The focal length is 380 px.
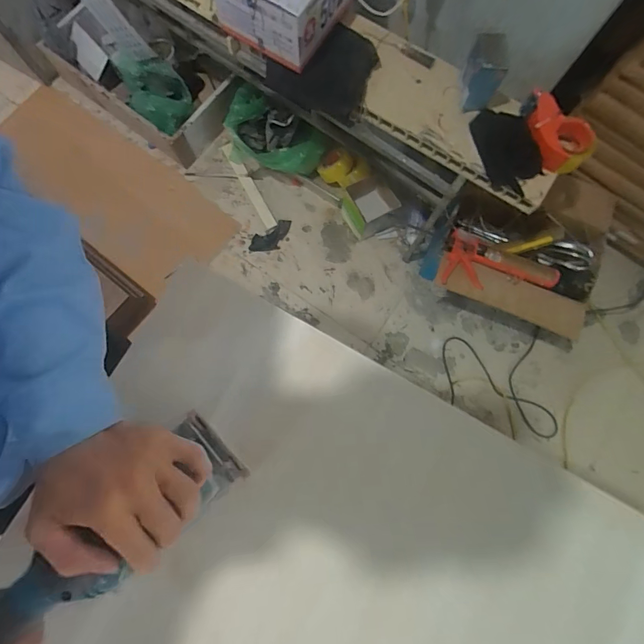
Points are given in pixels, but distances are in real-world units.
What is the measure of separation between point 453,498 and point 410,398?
4.76 inches

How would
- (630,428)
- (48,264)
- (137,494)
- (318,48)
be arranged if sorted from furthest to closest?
(630,428), (318,48), (48,264), (137,494)

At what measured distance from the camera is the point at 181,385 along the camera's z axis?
45.6 cm

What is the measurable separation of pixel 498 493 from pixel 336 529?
189 millimetres

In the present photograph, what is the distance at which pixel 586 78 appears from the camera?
0.914 meters

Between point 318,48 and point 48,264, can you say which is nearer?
point 48,264

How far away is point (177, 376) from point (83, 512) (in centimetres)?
19.9

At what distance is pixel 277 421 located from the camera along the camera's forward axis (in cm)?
45.3

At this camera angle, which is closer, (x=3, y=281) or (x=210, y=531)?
(x=3, y=281)

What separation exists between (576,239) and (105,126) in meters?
1.610

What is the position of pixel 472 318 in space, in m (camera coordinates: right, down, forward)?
(0.500, -0.012, 1.269)

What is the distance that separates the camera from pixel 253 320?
0.472 m

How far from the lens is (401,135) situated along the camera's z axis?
864mm

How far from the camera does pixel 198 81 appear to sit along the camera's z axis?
4.587ft

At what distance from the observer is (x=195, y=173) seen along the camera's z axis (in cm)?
136.8

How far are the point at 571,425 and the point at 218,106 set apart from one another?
1561mm

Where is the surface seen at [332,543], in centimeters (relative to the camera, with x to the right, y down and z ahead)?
(1.2, 25.6, 44.2)

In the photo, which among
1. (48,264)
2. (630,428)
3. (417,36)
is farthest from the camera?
(630,428)

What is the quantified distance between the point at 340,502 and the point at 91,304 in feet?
1.103

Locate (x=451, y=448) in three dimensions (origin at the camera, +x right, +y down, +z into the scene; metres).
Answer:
(0.148, 0.144, 0.436)

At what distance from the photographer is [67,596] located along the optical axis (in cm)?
28.4

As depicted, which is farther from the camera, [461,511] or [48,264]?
[461,511]

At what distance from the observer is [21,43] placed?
1227 mm
